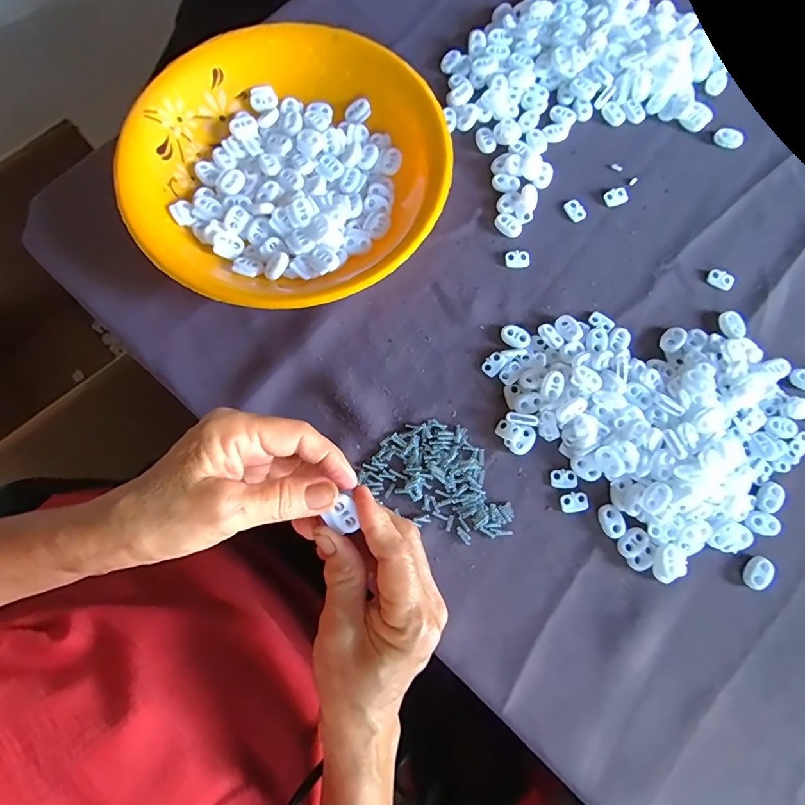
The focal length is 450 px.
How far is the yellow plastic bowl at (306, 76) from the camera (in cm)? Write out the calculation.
Opposite edges: (113, 166), (454, 166)
Physical span ~ 25.9 cm
Span in pixels = 454 - 113 = 341 px
Depth = focal length * physical span / span in pixels = 450 * 25.9 / 341 = 34.2 cm
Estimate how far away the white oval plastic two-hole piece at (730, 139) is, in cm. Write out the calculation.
Opposite edges: (712, 138), (744, 138)
Physical span ~ 2.7 cm
Span in pixels = 744 - 712 = 32 px
Depth = focal length * physical span / span in pixels = 450 * 2.7 / 32 = 38.0 cm
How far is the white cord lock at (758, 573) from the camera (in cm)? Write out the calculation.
Opposite edges: (758, 555), (758, 591)
Physical span ~ 2.3 cm
Span in pixels = 591 - 555 = 36 px
Depth = focal length * physical span / span in pixels = 450 * 2.3 / 36 = 28.8 cm
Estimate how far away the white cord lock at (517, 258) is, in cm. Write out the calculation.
Opposite edges: (504, 259), (530, 259)
Physical span ~ 2.1 cm
Span in pixels = 530 - 504 = 26 px
Depth = focal length * physical span / span in pixels = 450 * 2.1 / 26 = 36.3 cm
